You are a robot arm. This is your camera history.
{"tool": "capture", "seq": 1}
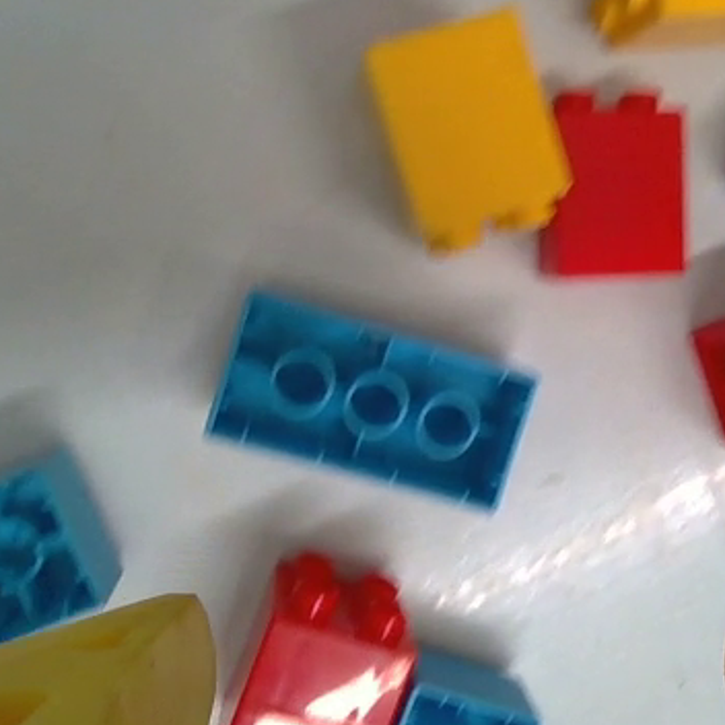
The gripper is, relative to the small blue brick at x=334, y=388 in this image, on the right.
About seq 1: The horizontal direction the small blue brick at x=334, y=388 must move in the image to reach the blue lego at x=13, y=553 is left.
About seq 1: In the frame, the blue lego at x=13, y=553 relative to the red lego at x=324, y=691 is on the left.
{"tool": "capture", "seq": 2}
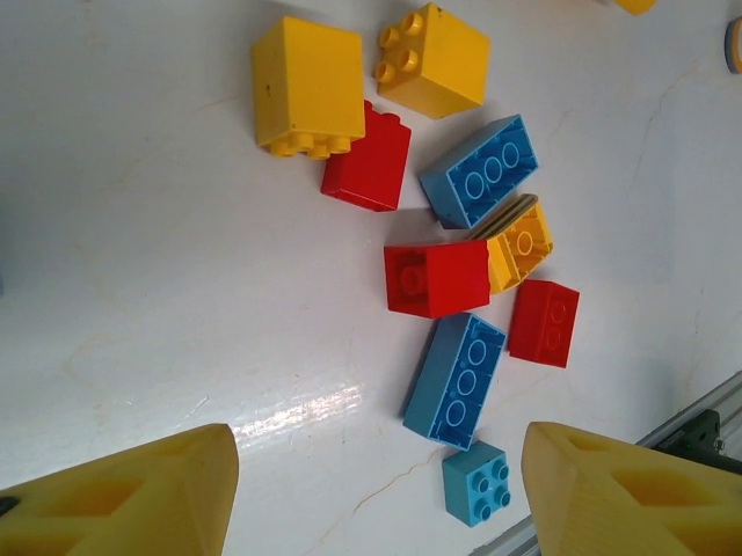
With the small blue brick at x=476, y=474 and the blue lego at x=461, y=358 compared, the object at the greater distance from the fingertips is the small blue brick.
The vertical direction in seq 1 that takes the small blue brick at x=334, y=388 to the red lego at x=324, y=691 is down.
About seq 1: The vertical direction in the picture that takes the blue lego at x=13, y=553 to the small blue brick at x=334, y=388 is up.
